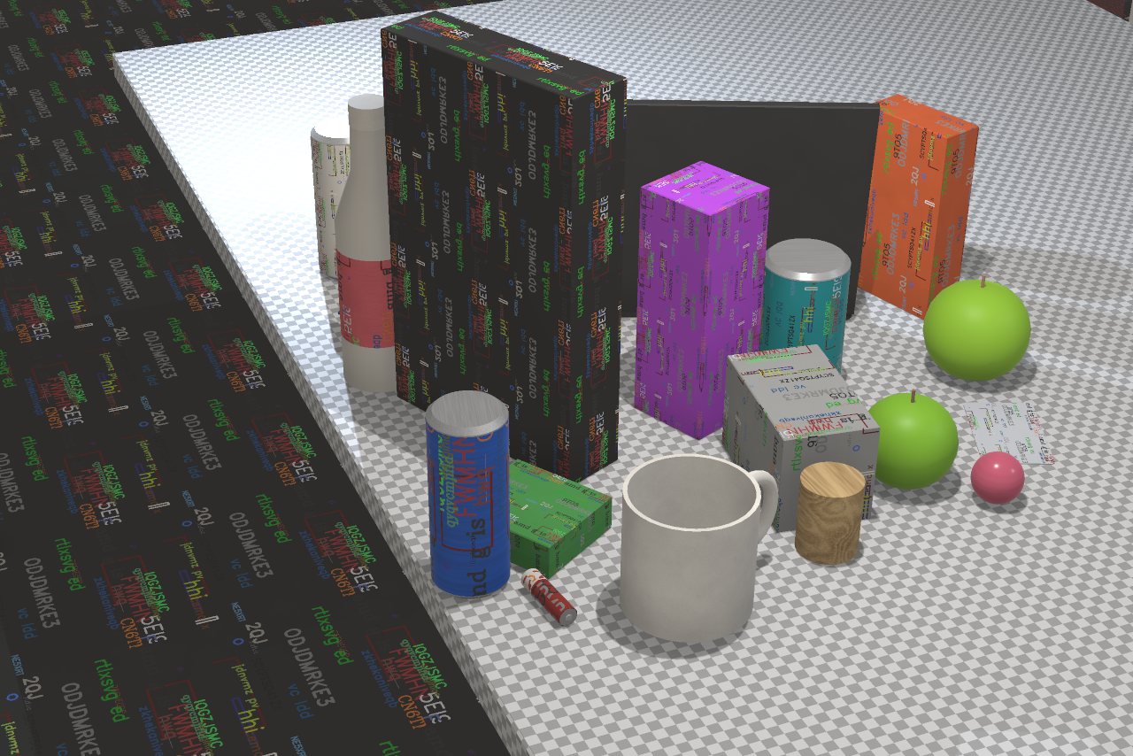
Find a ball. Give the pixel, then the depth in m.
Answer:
(998, 477), 1.326 m

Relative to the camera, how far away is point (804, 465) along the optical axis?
1.293m

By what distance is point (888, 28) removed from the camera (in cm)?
218.4

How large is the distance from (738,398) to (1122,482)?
11.32 inches

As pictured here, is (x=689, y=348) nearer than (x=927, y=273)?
Yes

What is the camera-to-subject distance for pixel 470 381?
1396 millimetres

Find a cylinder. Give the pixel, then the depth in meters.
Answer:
(829, 513), 1.264 meters

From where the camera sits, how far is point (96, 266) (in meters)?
3.241

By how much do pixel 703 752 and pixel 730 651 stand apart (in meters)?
0.098

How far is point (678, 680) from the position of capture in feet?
3.870

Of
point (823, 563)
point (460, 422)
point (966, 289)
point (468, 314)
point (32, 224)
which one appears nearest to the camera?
point (460, 422)

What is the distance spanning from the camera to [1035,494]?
1.361m

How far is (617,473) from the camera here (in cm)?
138.0

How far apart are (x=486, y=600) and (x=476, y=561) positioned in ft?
0.110

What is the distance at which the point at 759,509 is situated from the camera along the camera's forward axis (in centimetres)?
119.6

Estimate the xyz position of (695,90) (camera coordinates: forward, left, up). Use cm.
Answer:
(201.7, -13.8, 30.7)

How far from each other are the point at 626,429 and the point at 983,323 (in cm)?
28.7

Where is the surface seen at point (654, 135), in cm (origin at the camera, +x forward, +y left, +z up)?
(146.5, -6.8, 18.9)

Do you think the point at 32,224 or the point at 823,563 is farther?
the point at 32,224
